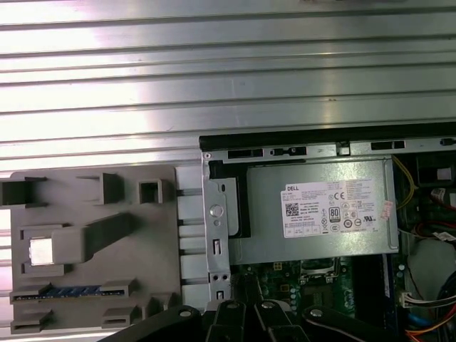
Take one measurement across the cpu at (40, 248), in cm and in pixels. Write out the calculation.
Real span ≈ 3.5 cm
Edge pixels: (40, 238), (42, 265)
Apparent span = √((42 - 40)² + (265 - 238)²) = 27 px
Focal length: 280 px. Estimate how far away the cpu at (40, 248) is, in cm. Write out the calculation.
Distance = focal length × real span / apparent span = 280 × 3.5 / 27 = 36.3 cm
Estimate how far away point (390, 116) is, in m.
0.393
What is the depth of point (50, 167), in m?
0.380
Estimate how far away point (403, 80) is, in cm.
39.5
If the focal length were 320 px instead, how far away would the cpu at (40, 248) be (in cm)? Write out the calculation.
Distance = focal length × real span / apparent span = 320 × 3.5 / 27 = 41.5 cm
